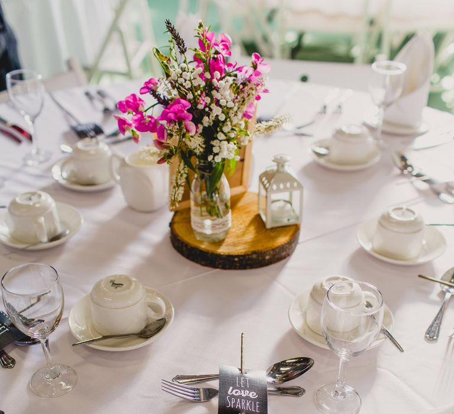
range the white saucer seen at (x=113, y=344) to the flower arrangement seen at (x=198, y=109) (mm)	359
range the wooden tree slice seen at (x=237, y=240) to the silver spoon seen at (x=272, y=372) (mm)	299
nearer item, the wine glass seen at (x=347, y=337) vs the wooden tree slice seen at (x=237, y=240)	wine glass
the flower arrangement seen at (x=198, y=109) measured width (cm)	26.3
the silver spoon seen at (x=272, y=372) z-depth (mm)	1107
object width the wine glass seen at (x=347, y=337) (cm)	6.5
